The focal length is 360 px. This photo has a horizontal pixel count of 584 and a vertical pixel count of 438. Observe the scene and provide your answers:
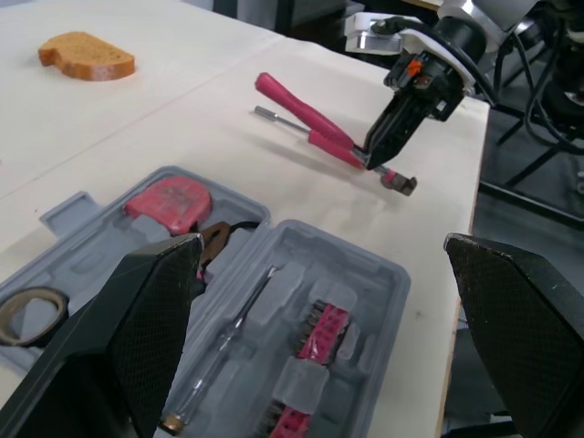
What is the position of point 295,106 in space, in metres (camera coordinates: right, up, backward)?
(0.000, 0.097, -0.312)

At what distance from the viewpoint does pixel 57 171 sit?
1.103 feet

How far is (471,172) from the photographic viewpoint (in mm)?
459

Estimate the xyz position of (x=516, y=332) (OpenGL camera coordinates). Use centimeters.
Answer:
(4.4, -2.3, -7.1)

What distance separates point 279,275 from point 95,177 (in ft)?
0.669

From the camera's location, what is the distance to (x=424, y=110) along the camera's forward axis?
301mm

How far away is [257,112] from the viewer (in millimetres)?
465

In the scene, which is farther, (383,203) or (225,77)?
(225,77)

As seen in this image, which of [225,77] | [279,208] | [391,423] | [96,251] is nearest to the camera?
[391,423]

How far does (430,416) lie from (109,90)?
0.490m

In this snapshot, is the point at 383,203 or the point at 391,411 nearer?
the point at 391,411

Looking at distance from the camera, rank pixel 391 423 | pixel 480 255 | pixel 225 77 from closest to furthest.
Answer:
pixel 480 255
pixel 391 423
pixel 225 77

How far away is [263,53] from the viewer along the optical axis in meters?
0.621

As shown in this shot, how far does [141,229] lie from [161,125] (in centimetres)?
17.9

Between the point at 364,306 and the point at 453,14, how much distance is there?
0.239 meters

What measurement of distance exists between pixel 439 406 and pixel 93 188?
1.091 ft

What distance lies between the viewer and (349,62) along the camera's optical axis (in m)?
0.653

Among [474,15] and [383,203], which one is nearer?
[474,15]

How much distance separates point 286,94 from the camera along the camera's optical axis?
1.000 feet

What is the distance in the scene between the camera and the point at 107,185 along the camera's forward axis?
1.091 feet

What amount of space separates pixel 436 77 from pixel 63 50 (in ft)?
1.512

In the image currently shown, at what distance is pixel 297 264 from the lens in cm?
28.8

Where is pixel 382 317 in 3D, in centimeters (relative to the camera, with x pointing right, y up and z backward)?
(6.5, -7.3, -27.0)
